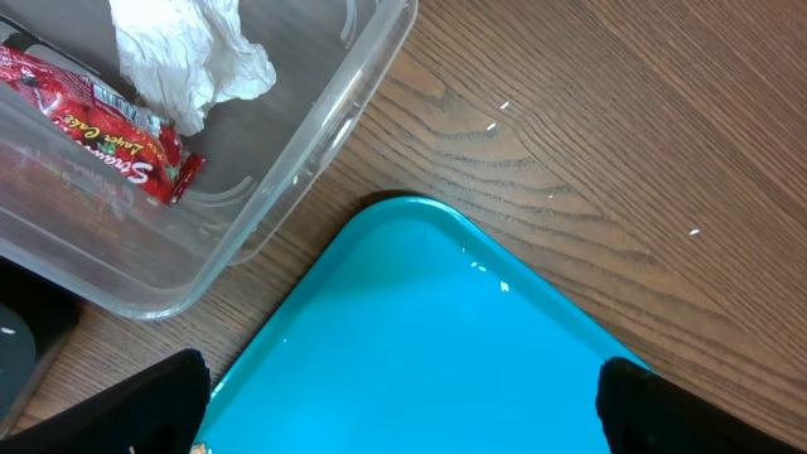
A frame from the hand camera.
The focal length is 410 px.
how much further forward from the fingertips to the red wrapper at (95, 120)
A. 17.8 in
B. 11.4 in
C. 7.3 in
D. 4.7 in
D

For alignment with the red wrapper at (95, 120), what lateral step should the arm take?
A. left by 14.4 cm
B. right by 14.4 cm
A

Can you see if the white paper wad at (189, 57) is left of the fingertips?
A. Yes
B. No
A

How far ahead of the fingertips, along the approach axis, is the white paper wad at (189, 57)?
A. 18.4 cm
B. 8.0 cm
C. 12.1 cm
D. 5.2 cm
C

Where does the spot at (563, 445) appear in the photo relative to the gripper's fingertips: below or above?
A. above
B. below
B

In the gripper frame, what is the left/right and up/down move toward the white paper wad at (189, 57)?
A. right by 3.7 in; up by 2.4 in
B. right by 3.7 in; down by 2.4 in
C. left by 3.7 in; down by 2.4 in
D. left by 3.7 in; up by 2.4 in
D

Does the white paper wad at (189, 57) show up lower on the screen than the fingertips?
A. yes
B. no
B

